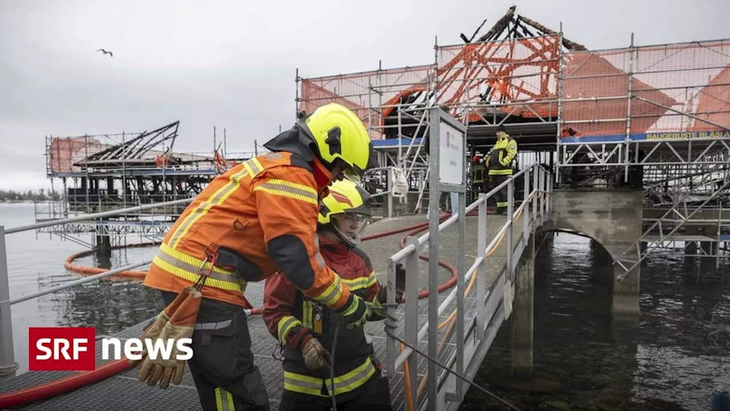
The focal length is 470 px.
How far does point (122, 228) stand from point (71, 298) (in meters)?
7.35

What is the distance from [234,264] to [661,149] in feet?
42.8

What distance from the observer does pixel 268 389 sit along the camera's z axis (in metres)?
3.25

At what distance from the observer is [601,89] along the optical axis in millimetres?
11070

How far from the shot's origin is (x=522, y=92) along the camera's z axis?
41.4ft

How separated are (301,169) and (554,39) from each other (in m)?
12.3

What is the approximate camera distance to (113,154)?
2600cm

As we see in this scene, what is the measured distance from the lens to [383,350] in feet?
12.4

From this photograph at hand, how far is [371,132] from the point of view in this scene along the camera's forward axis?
533 inches

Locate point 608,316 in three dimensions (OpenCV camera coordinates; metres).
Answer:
(6.91, 3.14, 13.26)

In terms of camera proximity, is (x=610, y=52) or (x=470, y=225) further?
(x=610, y=52)

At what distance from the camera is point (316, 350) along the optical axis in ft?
6.89

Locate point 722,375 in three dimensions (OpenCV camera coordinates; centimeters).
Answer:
(713, 340, 934)

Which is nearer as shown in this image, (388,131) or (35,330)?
(35,330)

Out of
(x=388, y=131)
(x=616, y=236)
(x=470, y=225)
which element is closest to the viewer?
(x=470, y=225)

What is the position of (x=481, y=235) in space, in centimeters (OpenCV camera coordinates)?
(97, 25, 392)

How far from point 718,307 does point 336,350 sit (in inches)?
631

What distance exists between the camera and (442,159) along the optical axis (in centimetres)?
248

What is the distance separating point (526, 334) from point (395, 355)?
7.67 metres

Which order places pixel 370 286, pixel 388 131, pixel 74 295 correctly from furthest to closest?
pixel 74 295
pixel 388 131
pixel 370 286

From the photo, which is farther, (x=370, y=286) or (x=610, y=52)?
(x=610, y=52)

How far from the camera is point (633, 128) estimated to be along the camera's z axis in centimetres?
1093

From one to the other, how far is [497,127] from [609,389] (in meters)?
6.21
